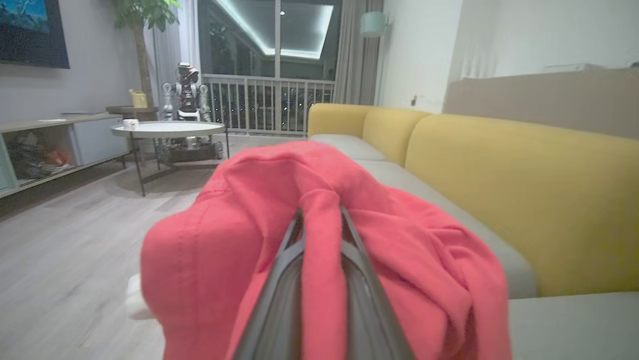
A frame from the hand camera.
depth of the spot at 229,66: 3.14 m
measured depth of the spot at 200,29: 2.98 m
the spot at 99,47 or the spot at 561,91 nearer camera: the spot at 561,91
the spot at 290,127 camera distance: 3.43 m
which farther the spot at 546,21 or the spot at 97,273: the spot at 546,21
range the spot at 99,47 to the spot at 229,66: 1.39 m
